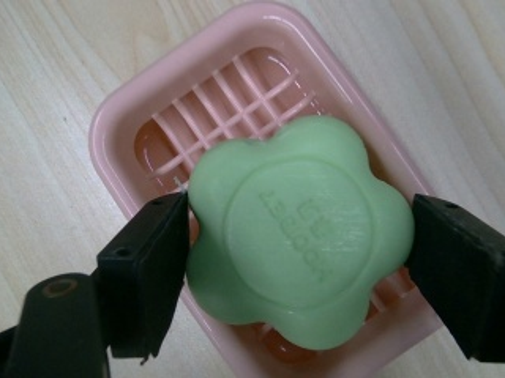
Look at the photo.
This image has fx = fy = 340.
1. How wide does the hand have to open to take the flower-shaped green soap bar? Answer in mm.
approx. 48 millimetres
